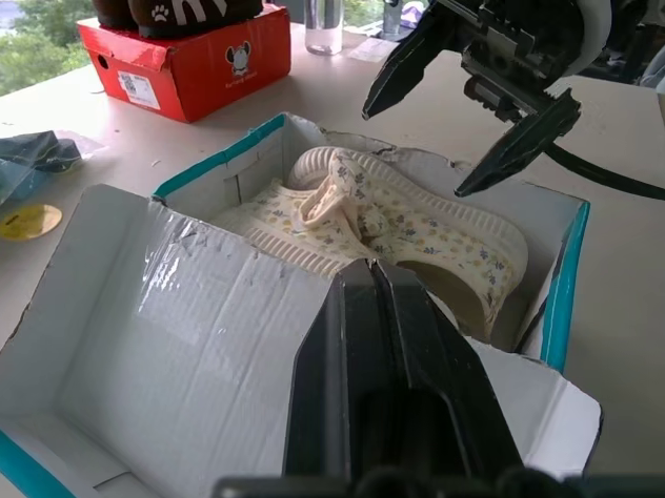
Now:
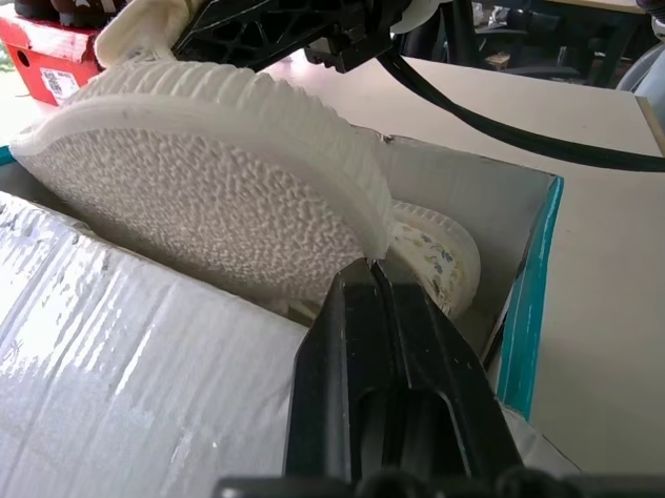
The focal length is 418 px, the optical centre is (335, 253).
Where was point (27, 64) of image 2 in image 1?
[106, 67]
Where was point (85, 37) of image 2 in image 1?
[164, 50]
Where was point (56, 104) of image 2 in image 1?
[129, 101]
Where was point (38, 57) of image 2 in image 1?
[118, 63]
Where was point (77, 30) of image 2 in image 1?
[155, 43]
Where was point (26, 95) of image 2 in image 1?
[101, 91]
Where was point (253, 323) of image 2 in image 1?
hidden
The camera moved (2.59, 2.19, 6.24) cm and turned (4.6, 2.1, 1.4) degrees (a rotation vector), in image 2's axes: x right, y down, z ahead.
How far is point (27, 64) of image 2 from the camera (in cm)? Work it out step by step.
Same point in image 1: (106, 67)
Lens distortion: small
Without the rotation = (106, 67) rotated by (-4.6, -2.1, -1.4) degrees = (89, 108)
Parallax in x = 89 - 27 = 62 px
Pixels from centre = 89 - 335 = -246 px
Depth = (focal length * move right - pixels from centre * move ahead) / parallax = (418 * 2.59 - (-246) * 6.24) / 62 = (1082.62 - (-1535.04)) / 62 = 2617.66 / 62 = 42.2 cm
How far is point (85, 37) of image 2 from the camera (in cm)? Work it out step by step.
Same point in image 1: (164, 50)
Lens distortion: small
Without the rotation = (164, 50) rotated by (-4.6, -2.1, -1.4) degrees = (148, 91)
Parallax in x = 148 - 85 = 63 px
Pixels from centre = 148 - 335 = -187 px
Depth = (focal length * move right - pixels from centre * move ahead) / parallax = (418 * 2.59 - (-187) * 6.24) / 63 = (1082.62 - (-1166.88)) / 63 = 2249.5 / 63 = 35.7 cm
